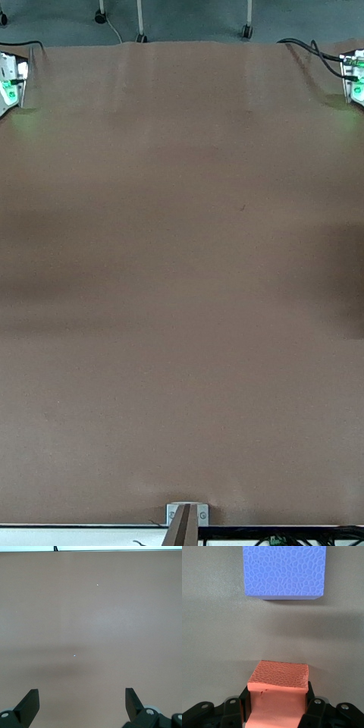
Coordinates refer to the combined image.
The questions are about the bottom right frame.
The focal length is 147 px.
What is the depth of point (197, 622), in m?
0.176
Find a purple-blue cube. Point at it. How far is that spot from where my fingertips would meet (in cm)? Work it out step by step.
Where the fingertips would meet: at (279, 694), depth ≈ 16.4 cm
Purple-blue cube: at (283, 571), depth ≈ 10.8 cm
Forward = object depth − fingertip depth = 10.8 − 16.4 = -5.6 cm
Right of the fingertips ≈ 0.7 cm
Down from the fingertips ≈ -11.1 cm
Straight-line distance = √(forward² + right² + down²) = √((-5.6)² + 0.7² + (-11.1)²) = 12.5 cm
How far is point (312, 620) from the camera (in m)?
0.171
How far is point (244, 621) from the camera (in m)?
0.174
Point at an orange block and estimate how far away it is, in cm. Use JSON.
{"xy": [278, 692], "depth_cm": 12.6}
